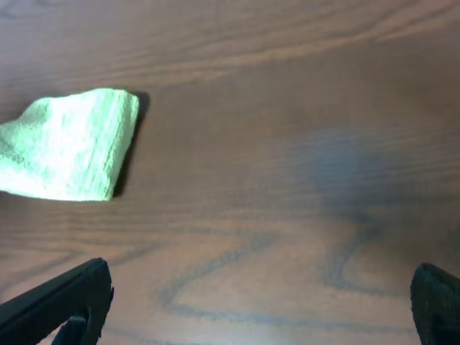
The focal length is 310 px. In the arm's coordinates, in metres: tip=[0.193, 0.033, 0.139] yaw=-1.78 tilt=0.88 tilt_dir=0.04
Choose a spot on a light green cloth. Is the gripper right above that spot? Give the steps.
Light green cloth: at (48, 156)
Where the gripper would land: (316, 299)
Gap right in the image ≈ -0.251 m
Gap up in the image ≈ 0.129 m
Image right, in the arm's axes = (cos(yaw), sin(yaw)) = (cos(-1.78), sin(-1.78)) = (-0.208, -0.978)
Image up, in the arm's axes = (-sin(yaw), cos(yaw)) = (0.978, -0.208)
Move = gap right × image right + gap up × image up = -0.251 × (-0.208, -0.978) + 0.129 × (0.978, -0.208) = (0.178, 0.219) m
New position = tip + move = (0.193, 0.033) + (0.178, 0.219) = (0.371, 0.252) m
Length of the move = √(0.178² + 0.219²) = 0.282 m
Lined up (within 0.02 m)? 0.282 ≥ 0.02, so no
